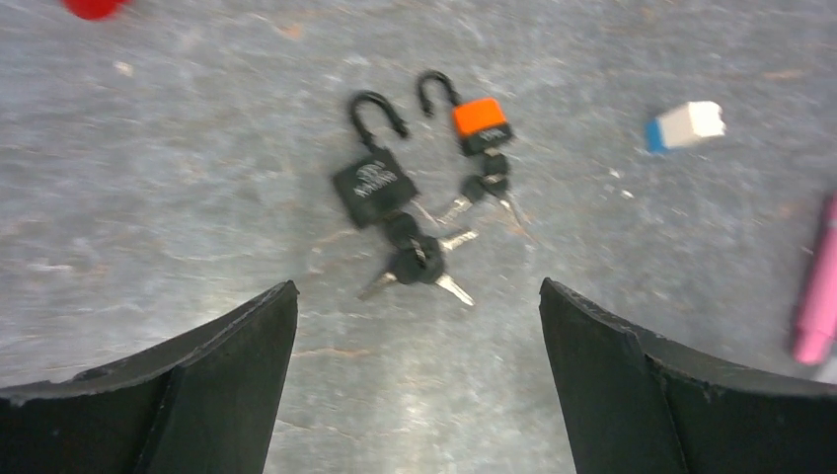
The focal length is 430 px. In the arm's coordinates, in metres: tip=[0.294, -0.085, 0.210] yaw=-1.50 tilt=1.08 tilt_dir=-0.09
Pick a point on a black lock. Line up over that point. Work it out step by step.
Black lock: at (373, 185)
Spot straight below the gripper: (347, 303)
Gap right in the picture ~ 0.013 m
Gap up in the picture ~ 0.089 m
Picture right, in the arm's axes = (cos(yaw), sin(yaw)) = (cos(-1.50), sin(-1.50)) = (0.071, -0.997)
Picture up, in the arm's axes = (-sin(yaw), cos(yaw)) = (0.997, 0.071)
Move = gap right * picture right + gap up * picture up = 0.013 * (0.071, -0.997) + 0.089 * (0.997, 0.071) = (0.090, -0.007) m
Target = tip + move = (0.294, -0.085) + (0.090, -0.007) = (0.384, -0.092) m
Distance to move = sqrt(0.090**2 + (-0.007)**2) = 0.090 m
Already lined up (within 0.02 m)? 0.090 >= 0.02, so no
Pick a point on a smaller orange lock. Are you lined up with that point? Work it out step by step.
Smaller orange lock: at (484, 128)
Spot straight below the gripper: (347, 303)
Gap right in the picture ~ 0.109 m
Gap up in the picture ~ 0.148 m
Picture right, in the arm's axes = (cos(yaw), sin(yaw)) = (cos(-1.50), sin(-1.50)) = (0.071, -0.997)
Picture up, in the arm's axes = (-sin(yaw), cos(yaw)) = (0.997, 0.071)
Move = gap right * picture right + gap up * picture up = 0.109 * (0.071, -0.997) + 0.148 * (0.997, 0.071) = (0.155, -0.098) m
Target = tip + move = (0.294, -0.085) + (0.155, -0.098) = (0.449, -0.183) m
Distance to move = sqrt(0.155**2 + (-0.098)**2) = 0.183 m
Lined up (within 0.02 m)? 0.183 >= 0.02, so no
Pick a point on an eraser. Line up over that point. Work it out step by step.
Eraser: at (690, 123)
Spot straight below the gripper: (347, 303)
Gap right in the picture ~ 0.310 m
Gap up in the picture ~ 0.169 m
Picture right, in the arm's axes = (cos(yaw), sin(yaw)) = (cos(-1.50), sin(-1.50)) = (0.071, -0.997)
Picture up, in the arm's axes = (-sin(yaw), cos(yaw)) = (0.997, 0.071)
Move = gap right * picture right + gap up * picture up = 0.310 * (0.071, -0.997) + 0.169 * (0.997, 0.071) = (0.191, -0.297) m
Target = tip + move = (0.294, -0.085) + (0.191, -0.297) = (0.485, -0.382) m
Distance to move = sqrt(0.191**2 + (-0.297)**2) = 0.353 m
Already lined up (within 0.02 m)? 0.353 >= 0.02, so no
